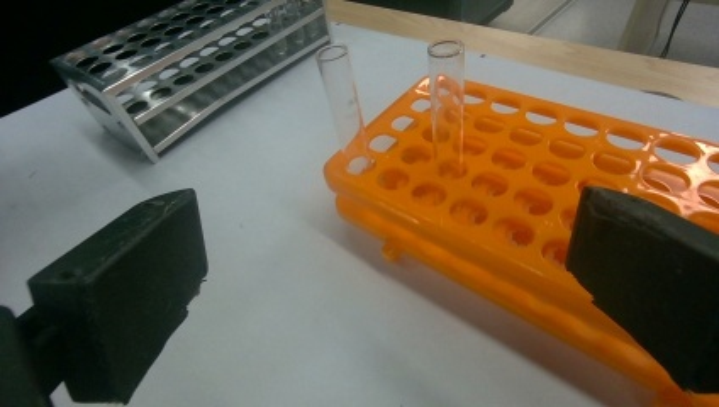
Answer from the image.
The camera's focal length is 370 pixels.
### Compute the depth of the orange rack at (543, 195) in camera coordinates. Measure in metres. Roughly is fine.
The orange rack at (543, 195) sits about 0.18 meters away.

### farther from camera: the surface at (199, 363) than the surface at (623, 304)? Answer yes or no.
yes

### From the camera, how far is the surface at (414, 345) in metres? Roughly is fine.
Estimated at 0.19 meters.

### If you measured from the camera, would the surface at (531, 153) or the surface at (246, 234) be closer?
The closer one is the surface at (531, 153).

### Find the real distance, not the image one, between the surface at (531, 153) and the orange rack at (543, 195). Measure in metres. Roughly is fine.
Approximately 0.03 meters.

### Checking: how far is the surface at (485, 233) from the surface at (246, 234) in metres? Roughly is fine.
Best guess: 0.16 meters.

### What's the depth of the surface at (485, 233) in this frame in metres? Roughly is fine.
Estimated at 0.17 meters.

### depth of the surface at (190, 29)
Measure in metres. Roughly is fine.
Maybe 0.32 meters.

